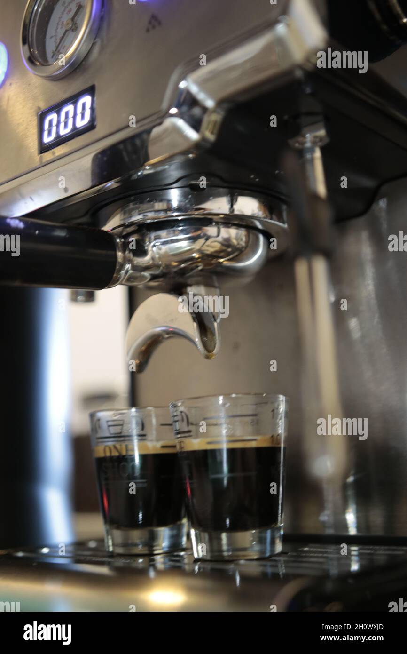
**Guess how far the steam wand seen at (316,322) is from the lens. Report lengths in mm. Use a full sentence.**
Along the camera's viewing axis, the steam wand seen at (316,322) is 510 mm out.

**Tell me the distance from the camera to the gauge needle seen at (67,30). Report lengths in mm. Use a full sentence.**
From where the picture was taken, the gauge needle seen at (67,30) is about 429 mm away.

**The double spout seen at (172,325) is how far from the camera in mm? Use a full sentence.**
The double spout seen at (172,325) has a depth from the camera of 459 mm.

